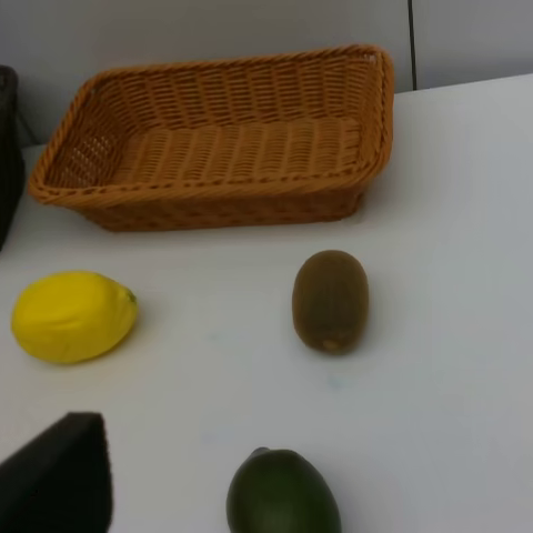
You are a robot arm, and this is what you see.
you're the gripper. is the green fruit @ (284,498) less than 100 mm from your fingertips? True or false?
False
